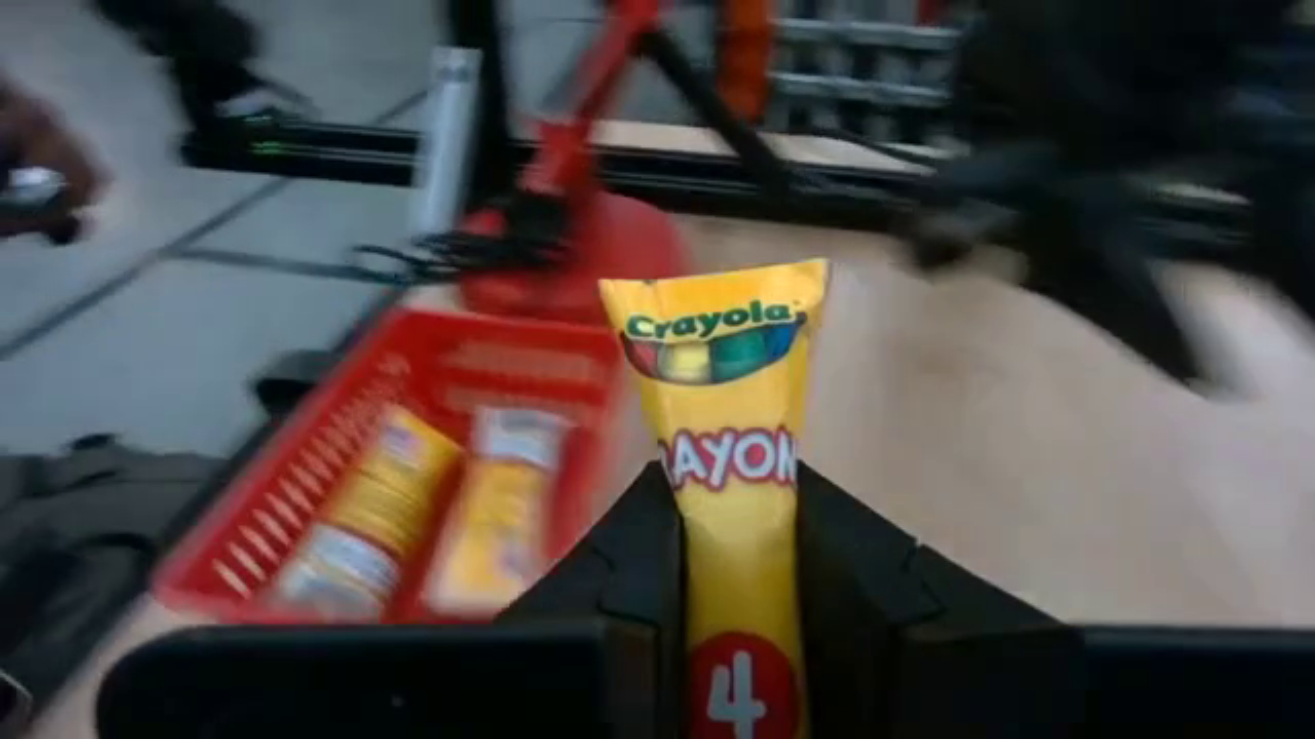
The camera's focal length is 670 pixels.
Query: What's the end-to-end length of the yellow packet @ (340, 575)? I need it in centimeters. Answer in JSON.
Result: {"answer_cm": 8.4}
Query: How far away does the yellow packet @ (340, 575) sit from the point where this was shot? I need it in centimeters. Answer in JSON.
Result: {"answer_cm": 22.3}
